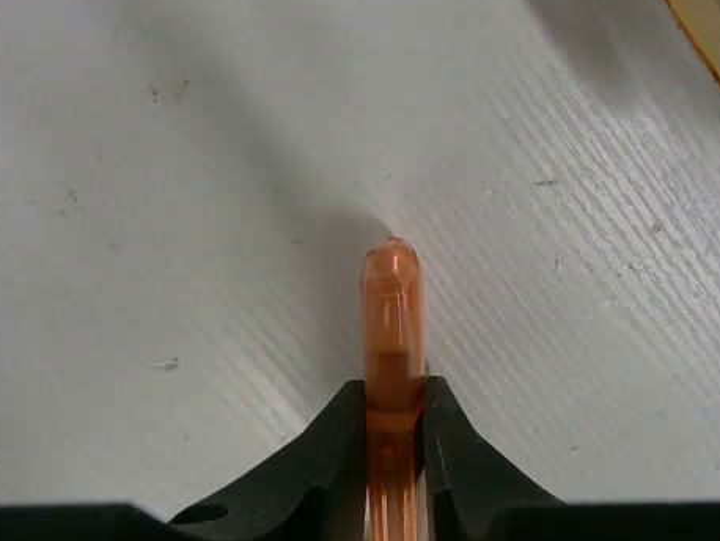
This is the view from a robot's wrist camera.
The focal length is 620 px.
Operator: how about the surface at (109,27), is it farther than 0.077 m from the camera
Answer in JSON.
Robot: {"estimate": true}
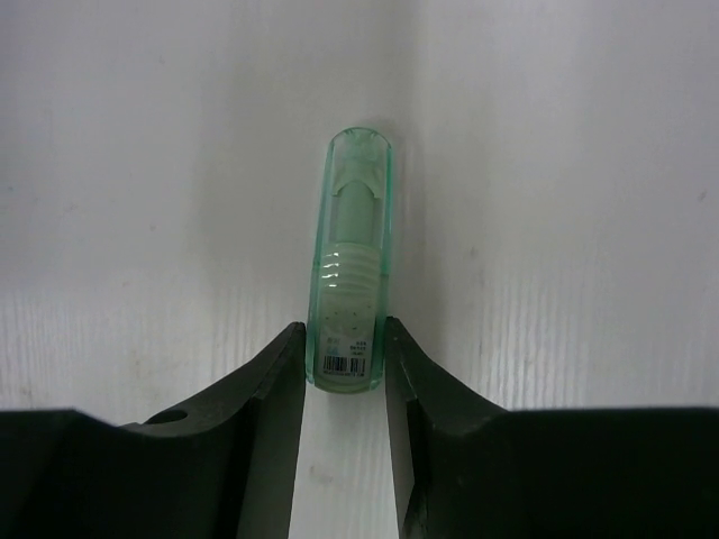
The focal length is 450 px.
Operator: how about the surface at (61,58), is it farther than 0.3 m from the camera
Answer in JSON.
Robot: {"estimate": false}
